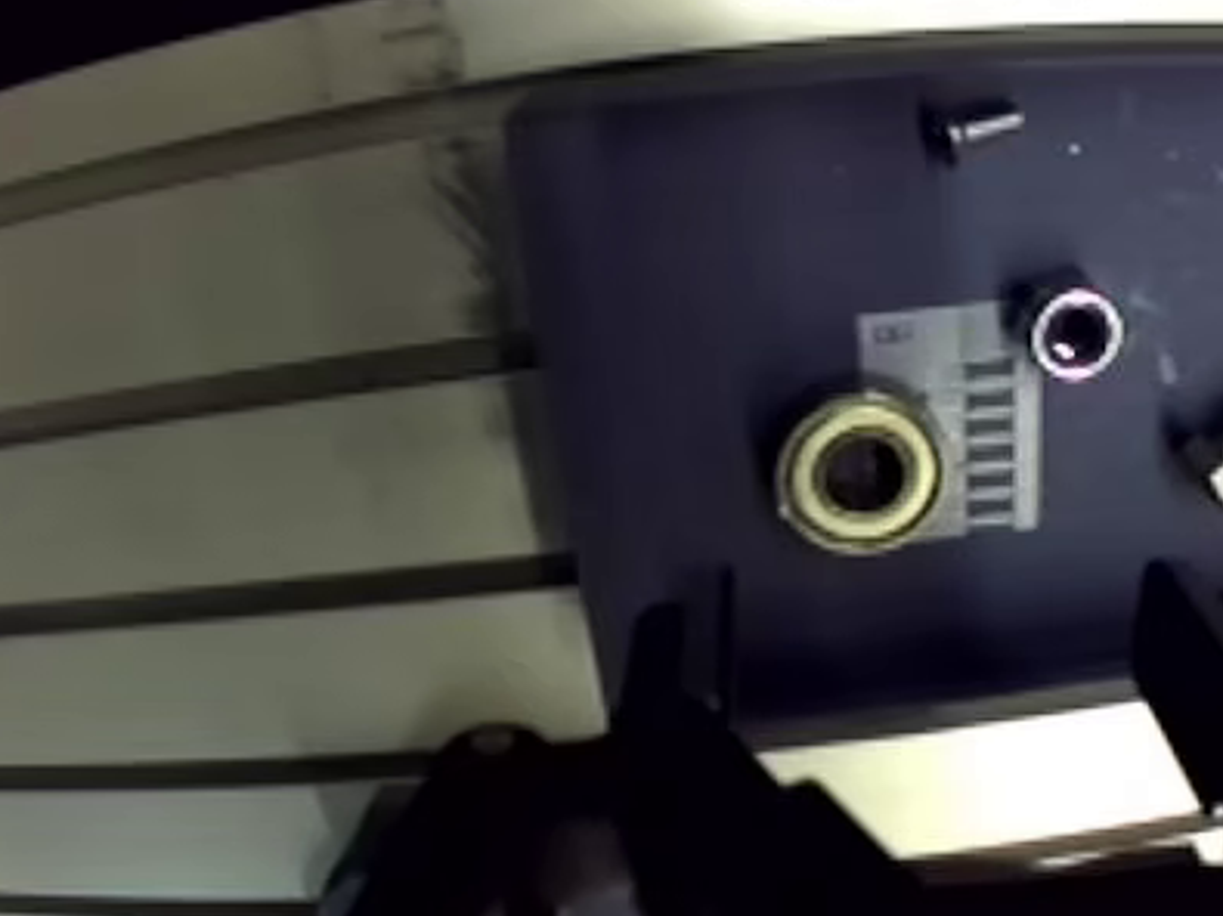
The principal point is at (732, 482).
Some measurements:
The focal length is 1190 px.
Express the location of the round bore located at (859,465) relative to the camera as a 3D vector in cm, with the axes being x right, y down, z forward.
(2.5, -0.3, 23.6)
